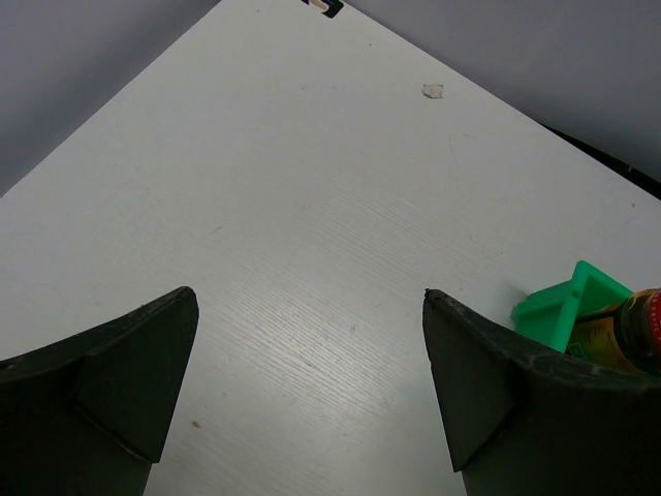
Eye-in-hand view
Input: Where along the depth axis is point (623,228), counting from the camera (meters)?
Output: 0.48 meters
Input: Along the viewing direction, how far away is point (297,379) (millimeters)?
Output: 346 millimeters
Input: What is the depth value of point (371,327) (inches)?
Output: 15 inches
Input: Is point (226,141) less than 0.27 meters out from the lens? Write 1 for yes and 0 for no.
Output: 0
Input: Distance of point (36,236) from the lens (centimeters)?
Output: 35 centimeters
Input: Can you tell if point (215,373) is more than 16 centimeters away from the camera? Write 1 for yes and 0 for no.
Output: 1
